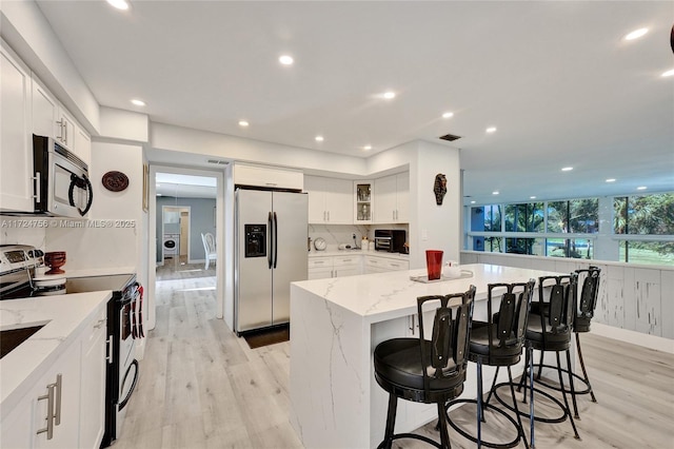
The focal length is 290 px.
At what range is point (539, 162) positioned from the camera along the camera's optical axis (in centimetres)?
513

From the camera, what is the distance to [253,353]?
314 centimetres

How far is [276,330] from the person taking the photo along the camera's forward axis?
3.89 m

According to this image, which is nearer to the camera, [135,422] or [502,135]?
[135,422]

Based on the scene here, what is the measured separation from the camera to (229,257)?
4043mm

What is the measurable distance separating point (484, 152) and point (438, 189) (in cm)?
117

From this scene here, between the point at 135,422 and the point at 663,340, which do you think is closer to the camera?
the point at 135,422

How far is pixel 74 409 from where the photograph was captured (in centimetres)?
127

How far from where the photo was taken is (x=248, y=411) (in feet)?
7.08

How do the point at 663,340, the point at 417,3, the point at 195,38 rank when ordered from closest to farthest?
the point at 417,3 → the point at 195,38 → the point at 663,340

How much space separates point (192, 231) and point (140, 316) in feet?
27.9

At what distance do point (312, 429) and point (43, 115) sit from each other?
2566mm

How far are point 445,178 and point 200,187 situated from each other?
6320mm

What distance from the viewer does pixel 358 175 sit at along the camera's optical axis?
4.93 metres

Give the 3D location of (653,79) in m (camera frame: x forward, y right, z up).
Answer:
(2.33, 2.57, 1.17)

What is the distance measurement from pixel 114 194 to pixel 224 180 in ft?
5.22

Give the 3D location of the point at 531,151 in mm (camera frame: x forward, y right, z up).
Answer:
(4406, 2981, 1123)

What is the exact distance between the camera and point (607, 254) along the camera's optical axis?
887 cm

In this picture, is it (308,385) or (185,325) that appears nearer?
(308,385)

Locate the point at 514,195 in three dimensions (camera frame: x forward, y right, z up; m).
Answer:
(9.70, 6.00, 0.98)

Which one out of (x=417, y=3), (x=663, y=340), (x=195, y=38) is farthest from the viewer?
(x=663, y=340)

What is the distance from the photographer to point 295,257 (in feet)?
13.3

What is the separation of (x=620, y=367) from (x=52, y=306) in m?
4.64
